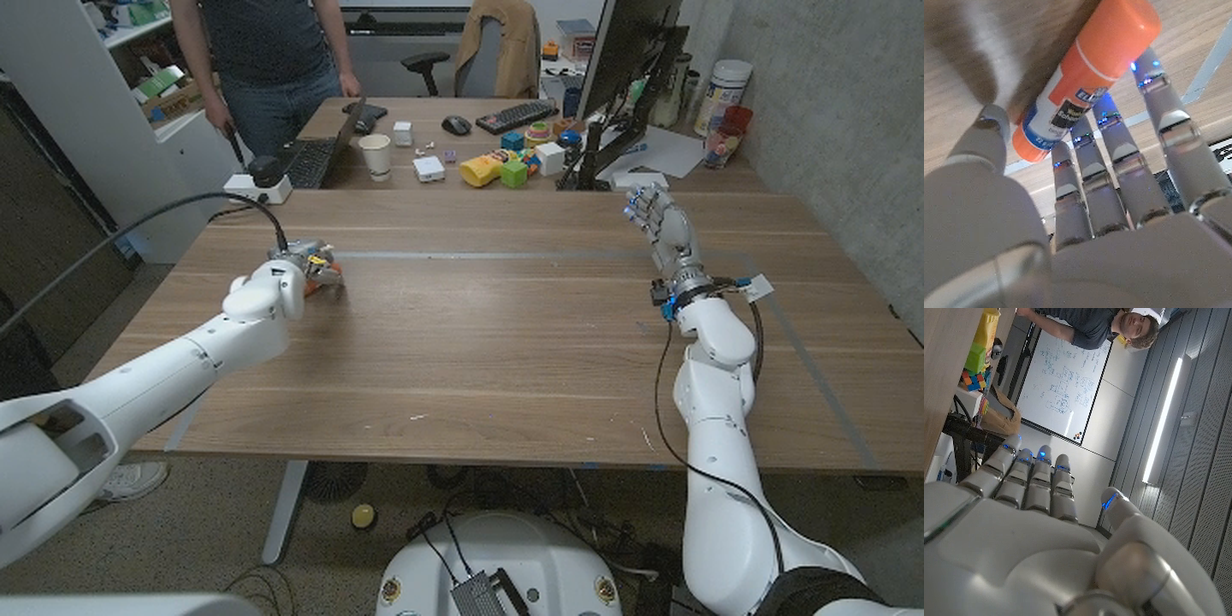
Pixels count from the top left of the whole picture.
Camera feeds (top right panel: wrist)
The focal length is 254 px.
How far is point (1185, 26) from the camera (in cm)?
14.5
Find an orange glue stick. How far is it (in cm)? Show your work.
Location: (1084, 69)
Endpoints: (1061, 60), (1104, 91)
Span in pixels = √((1104 − 1061)² + (91 − 60)²) = 53 px
Real span ≈ 2.5 cm
Distance from the camera = focal length × real span ÷ span in pixels = 254 × 2.5 ÷ 53 = 12.0 cm
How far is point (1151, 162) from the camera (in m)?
0.398
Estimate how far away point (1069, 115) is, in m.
0.134
